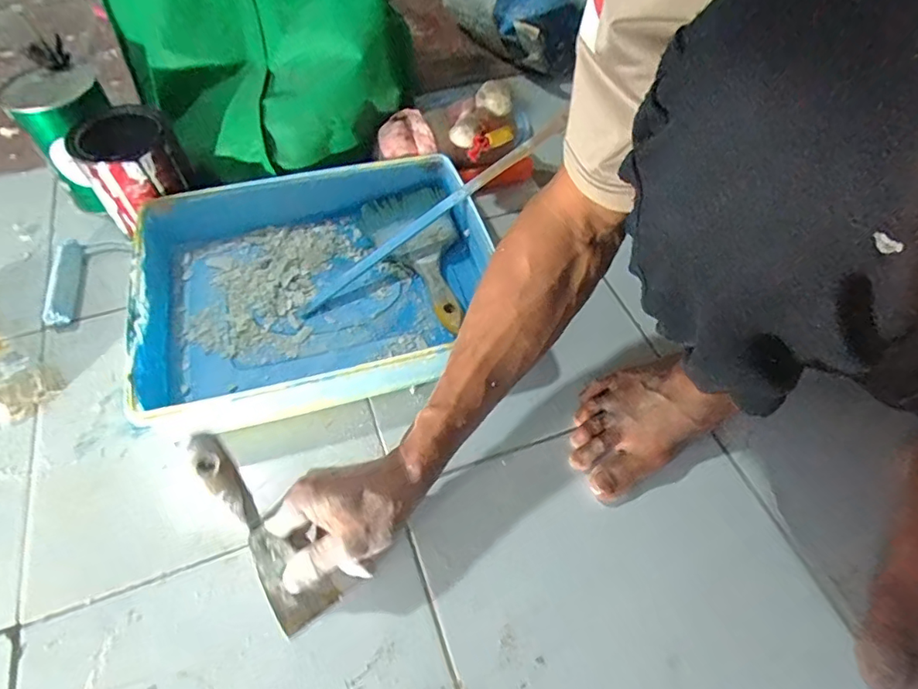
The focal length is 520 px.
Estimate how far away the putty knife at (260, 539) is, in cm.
39.0
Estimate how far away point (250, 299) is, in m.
0.516
